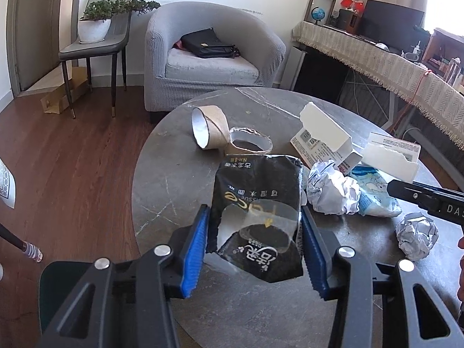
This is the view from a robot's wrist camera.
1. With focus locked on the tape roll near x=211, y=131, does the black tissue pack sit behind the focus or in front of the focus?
in front of the focus
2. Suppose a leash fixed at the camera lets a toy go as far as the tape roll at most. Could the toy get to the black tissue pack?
yes
